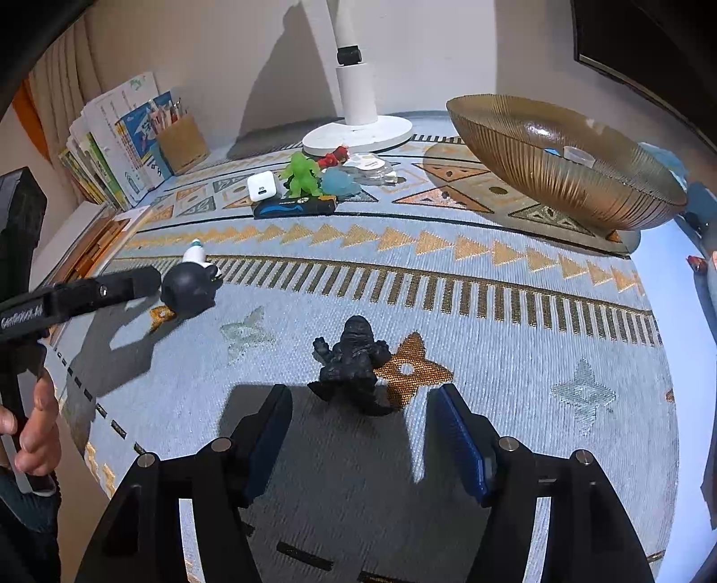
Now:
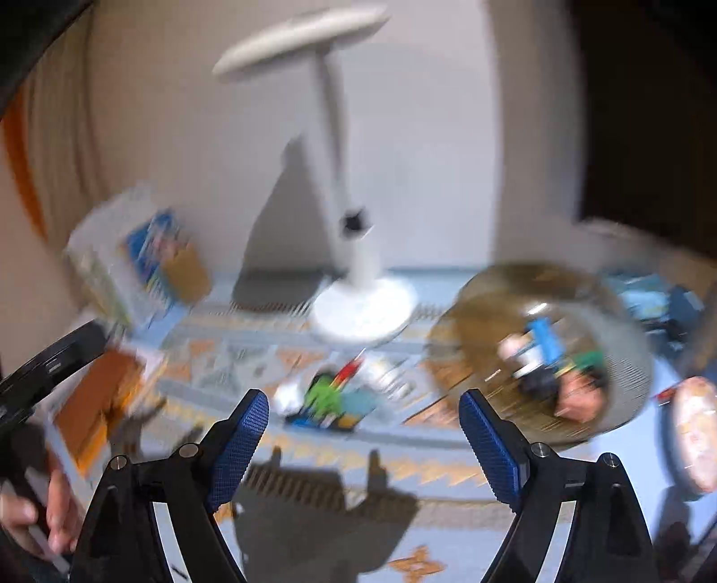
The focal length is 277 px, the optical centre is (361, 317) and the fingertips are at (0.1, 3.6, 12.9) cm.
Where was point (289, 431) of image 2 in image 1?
[259, 219]
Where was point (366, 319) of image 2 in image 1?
[358, 136]
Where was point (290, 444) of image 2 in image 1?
[259, 229]
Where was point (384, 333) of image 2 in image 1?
[377, 142]
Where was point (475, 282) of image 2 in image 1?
[471, 97]
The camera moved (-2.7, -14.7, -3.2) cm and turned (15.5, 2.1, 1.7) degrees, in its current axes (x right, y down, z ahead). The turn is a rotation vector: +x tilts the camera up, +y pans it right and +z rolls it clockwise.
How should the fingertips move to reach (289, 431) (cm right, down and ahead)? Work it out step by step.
Same point in image 1: (259, 219)
Lens distortion: too large to triangulate
Depth: about 28.2 cm
Right of the camera: about -8.0 cm
Down from the camera: about 12.6 cm
From the fingertips = (right, down, depth) - fingertips = (-8.0, 12.6, 28.2) - (0.1, 3.6, 12.9) = (-8.1, 9.0, 15.3) cm
If I closed now, would that point be between the fingertips? no
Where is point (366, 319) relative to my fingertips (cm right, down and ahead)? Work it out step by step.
Same point in image 1: (358, 136)
Lens distortion: too large to triangulate
Depth: about 38.4 cm
Right of the camera = (x - centre x) * depth / focal length = (366 - 361) * 38.4 / 277 = 0.7 cm
Down from the camera = (y - centre y) * depth / focal length = (319 - 317) * 38.4 / 277 = 0.3 cm
From the fingertips = (right, down, depth) - fingertips = (0.7, 0.3, 38.4) - (0.1, 3.6, 12.9) = (0.6, -3.3, 25.5) cm
If I closed now, would that point be between the fingertips? no
